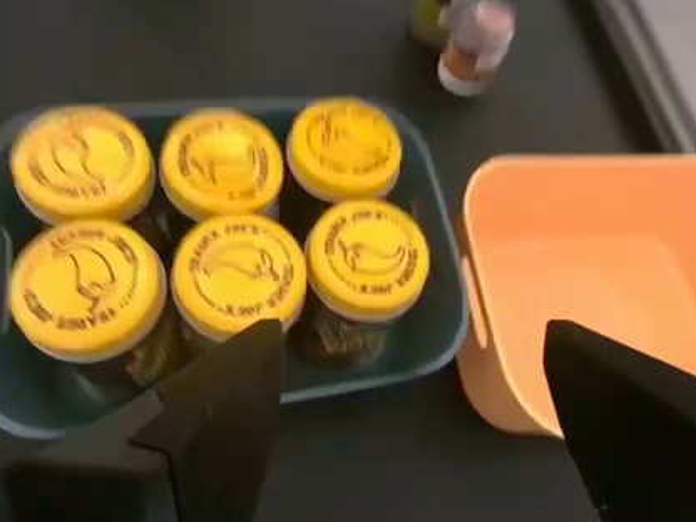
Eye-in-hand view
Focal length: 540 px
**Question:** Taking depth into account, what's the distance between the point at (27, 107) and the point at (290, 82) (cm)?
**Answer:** 16.4

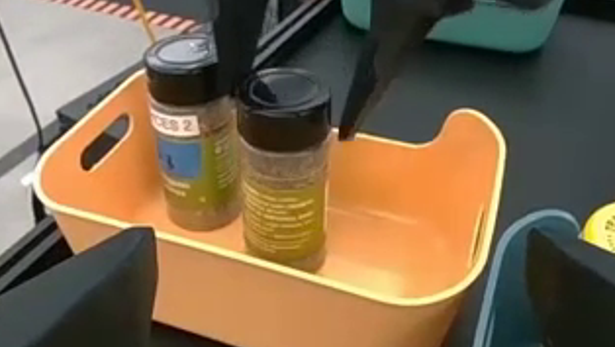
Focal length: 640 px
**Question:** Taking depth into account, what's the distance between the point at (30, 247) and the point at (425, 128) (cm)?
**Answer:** 27.6

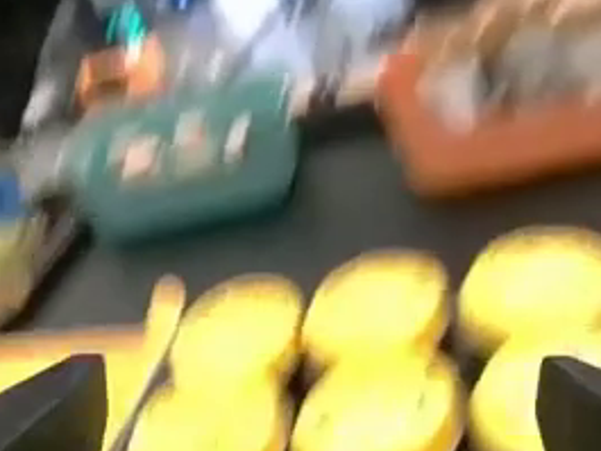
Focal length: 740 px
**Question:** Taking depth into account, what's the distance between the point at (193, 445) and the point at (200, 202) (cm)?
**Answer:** 40.0

